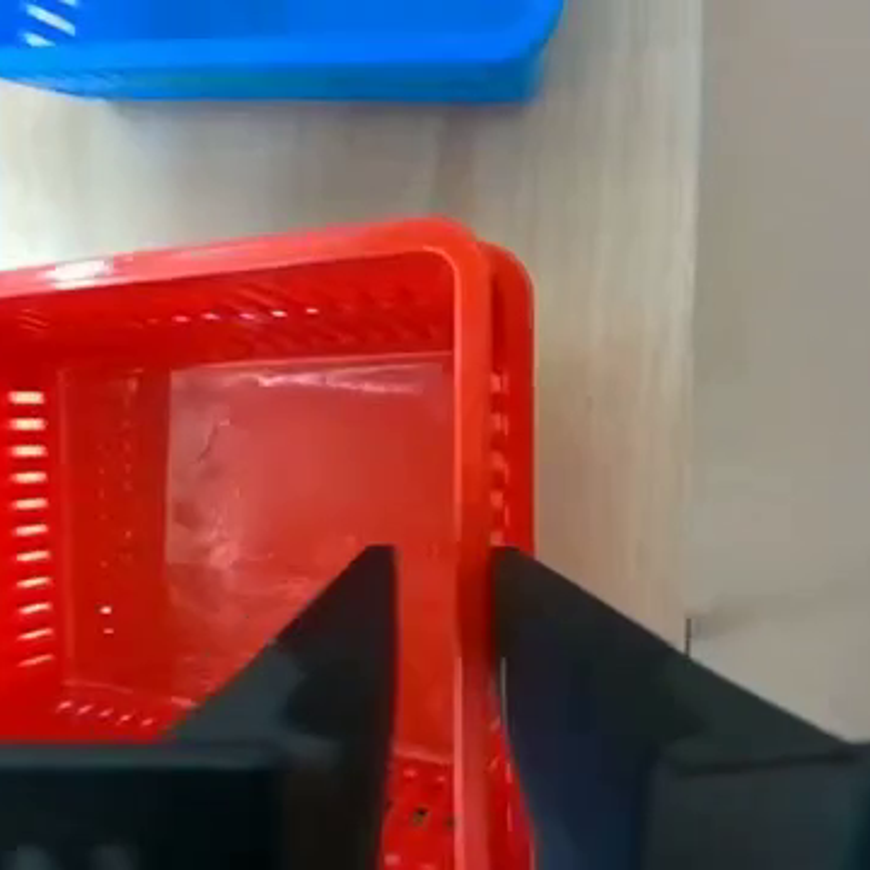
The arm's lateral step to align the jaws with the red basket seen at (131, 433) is 0.073 meters left.
